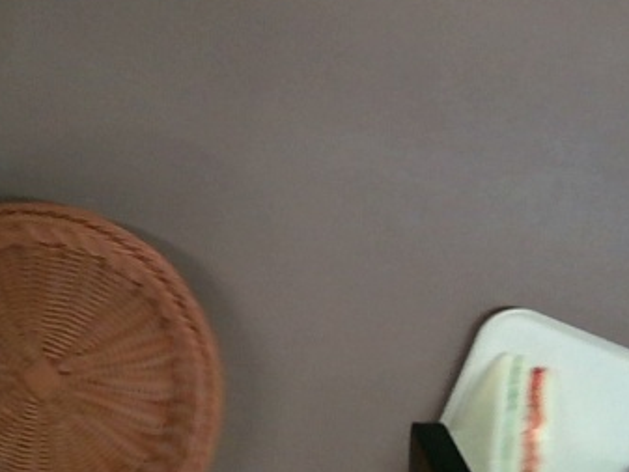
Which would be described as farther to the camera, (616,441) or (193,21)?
(616,441)

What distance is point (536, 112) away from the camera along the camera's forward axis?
0.599 metres

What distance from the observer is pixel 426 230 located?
606 millimetres

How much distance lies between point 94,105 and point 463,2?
0.313 metres

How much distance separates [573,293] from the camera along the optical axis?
0.620 metres

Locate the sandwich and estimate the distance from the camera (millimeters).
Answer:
(527, 430), 627 millimeters

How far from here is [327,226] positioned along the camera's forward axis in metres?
0.601

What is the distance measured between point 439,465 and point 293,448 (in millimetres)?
516

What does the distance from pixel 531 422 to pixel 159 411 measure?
312 mm

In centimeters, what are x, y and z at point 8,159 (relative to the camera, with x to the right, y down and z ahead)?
(-25.0, -6.3, 58.0)

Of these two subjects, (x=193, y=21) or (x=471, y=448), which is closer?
(x=193, y=21)

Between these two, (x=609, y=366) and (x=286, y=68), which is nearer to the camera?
(x=286, y=68)

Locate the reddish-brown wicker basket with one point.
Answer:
[34, 377]

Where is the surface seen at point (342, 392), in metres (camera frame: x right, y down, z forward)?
(0.023, 0.131, 0.621)

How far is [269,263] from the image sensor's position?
60.2 centimetres

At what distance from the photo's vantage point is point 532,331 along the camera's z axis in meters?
0.621

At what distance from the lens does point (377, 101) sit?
59.1 cm

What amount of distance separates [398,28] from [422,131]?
86mm

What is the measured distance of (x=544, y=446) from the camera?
0.637 meters
